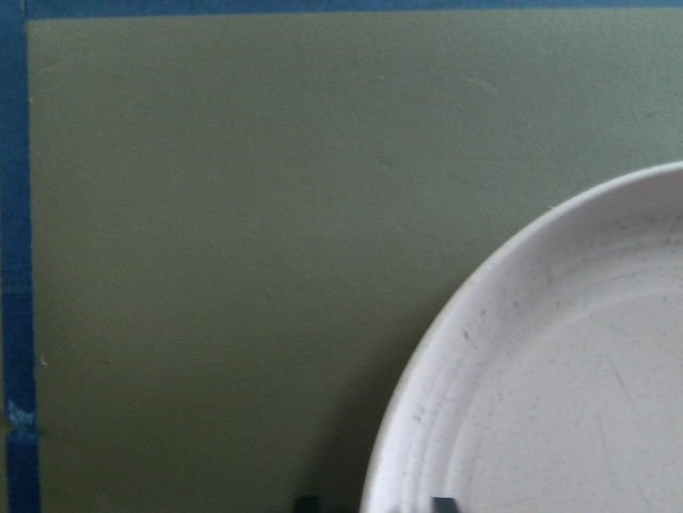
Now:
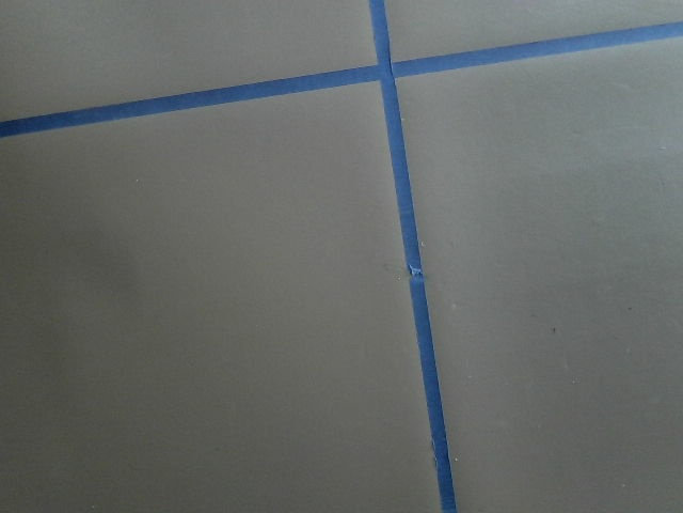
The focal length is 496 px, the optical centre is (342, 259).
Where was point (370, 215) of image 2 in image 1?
out of view
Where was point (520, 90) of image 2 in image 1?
[278, 74]
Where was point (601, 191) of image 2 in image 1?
[423, 285]
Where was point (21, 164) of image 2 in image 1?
out of view
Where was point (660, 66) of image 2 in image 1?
[547, 63]
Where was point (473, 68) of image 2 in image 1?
[189, 24]
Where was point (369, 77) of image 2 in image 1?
out of view
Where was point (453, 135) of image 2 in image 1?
[134, 144]
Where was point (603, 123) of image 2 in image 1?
[435, 154]
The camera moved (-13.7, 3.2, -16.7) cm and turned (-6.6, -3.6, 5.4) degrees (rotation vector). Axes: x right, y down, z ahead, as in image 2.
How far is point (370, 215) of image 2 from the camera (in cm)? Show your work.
Same point in image 1: out of view, so can't triangulate
Estimated depth ≈ 33.3 cm
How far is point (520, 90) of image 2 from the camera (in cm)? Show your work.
Same point in image 1: (278, 74)
Lens distortion: small
With the camera's turn undone = (278, 74) rotated by (6.6, 3.6, -5.4) degrees = (286, 13)
Shift in x = 286 - 520 = -234 px
Pixels from centre = 286 - 342 = -56 px
Depth = (focal length · move right - pixels from centre · move ahead) / shift = (496 · (-13.7) - (-56) · (-16.7)) / (-234) = (-6795.2 - 935.2) / (-234) = -7730.4 / (-234) = 33.0 cm
